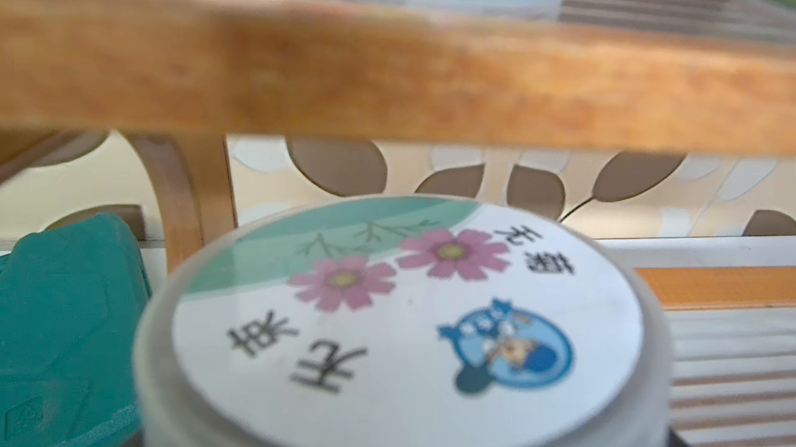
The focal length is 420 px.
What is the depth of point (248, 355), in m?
0.061
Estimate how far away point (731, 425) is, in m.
0.320
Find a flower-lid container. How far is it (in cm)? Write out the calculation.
Position in the image: (406, 363)
Endpoints: (135, 368), (670, 368)
Span in pixels = 670 - 135 = 535 px
True span ≈ 8.1 cm
Depth = focal length · true span / span in pixels = 420 · 8.1 / 535 = 6.4 cm
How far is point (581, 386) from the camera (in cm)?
5.8
